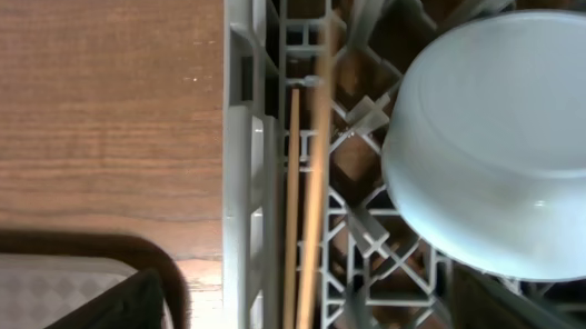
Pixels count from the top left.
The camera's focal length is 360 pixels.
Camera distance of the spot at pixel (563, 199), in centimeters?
11.5 centimeters
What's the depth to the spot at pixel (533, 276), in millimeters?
134 millimeters
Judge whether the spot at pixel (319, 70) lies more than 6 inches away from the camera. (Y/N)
Y
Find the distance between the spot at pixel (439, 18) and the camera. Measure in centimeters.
21.8 centimeters
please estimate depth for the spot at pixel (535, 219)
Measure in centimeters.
12.0 centimeters
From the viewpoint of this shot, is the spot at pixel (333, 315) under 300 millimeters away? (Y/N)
Y
